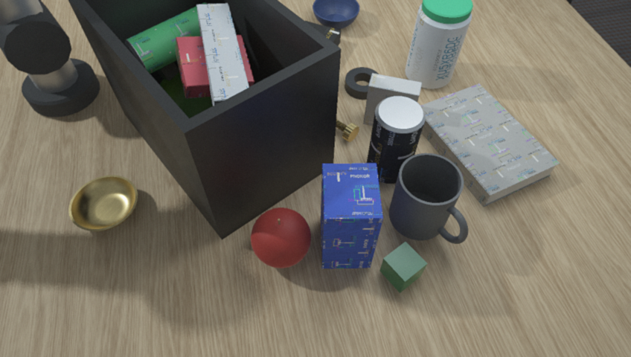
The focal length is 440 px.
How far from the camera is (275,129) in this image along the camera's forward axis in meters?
0.52

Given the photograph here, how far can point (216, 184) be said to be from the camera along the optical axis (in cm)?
51.1

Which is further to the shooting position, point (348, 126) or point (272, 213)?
point (348, 126)

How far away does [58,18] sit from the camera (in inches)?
34.84

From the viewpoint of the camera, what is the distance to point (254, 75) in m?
0.70

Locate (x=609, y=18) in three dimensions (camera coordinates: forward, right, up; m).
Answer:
(1.967, 1.308, 0.710)

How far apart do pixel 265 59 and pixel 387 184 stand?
0.835ft

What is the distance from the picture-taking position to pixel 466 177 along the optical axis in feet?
2.12

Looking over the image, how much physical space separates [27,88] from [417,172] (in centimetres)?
63.6

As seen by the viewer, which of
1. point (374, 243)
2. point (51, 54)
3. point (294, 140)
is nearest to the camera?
point (374, 243)

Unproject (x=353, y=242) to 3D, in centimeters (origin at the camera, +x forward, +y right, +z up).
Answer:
(51.8, 4.5, -7.5)

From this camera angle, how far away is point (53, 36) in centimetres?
64.0

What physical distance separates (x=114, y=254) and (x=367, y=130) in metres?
0.42

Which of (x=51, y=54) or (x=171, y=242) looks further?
(x=51, y=54)

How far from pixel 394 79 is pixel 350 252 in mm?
279

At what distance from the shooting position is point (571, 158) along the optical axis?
2.260 ft

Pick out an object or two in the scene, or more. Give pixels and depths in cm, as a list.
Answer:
- jar (437,41): 69.0 cm
- bolt (348,130): 68.4 cm
- mug (428,187): 62.9 cm

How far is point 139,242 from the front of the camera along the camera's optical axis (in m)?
0.60
